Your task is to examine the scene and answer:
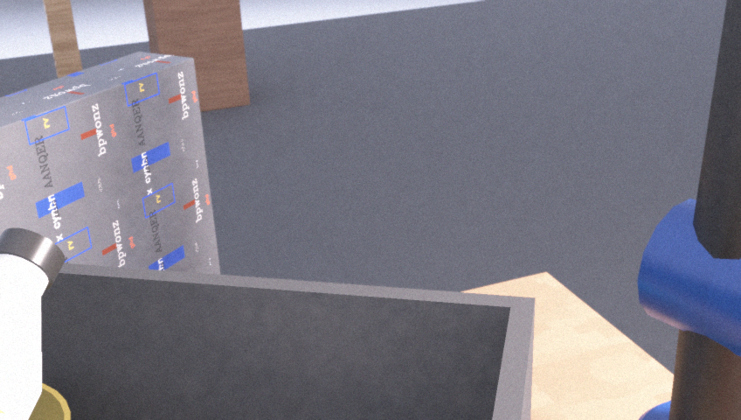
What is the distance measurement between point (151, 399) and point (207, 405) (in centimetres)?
3.4

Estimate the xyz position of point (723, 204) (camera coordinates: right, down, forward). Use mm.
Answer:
(209, -3, 525)

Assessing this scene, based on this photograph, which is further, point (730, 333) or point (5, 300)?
point (730, 333)

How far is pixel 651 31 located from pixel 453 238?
2.582 m

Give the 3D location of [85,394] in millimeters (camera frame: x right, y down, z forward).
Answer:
(-167, 107, 520)

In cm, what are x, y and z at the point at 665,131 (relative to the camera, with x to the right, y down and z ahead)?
(103.9, -27.6, 313.6)

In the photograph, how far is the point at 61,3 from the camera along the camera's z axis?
327.4 cm

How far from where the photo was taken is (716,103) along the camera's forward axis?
0.523 m

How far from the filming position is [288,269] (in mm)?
2303

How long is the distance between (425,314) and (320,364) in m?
0.067

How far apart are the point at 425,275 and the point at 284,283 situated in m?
1.790

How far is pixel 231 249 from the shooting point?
2.420 m

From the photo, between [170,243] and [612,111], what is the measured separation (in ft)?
9.594

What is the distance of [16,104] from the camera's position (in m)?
0.565

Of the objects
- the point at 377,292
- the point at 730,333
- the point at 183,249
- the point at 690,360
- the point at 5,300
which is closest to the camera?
the point at 5,300

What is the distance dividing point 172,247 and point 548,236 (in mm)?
1850

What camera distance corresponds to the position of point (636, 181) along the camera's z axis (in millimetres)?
2736

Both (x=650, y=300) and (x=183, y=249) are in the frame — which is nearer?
(x=650, y=300)

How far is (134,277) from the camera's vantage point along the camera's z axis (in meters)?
0.478

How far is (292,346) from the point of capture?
472 mm

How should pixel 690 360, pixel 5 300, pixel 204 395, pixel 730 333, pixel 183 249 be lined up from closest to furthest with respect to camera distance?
1. pixel 5 300
2. pixel 204 395
3. pixel 730 333
4. pixel 690 360
5. pixel 183 249

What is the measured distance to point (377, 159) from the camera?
3003 millimetres
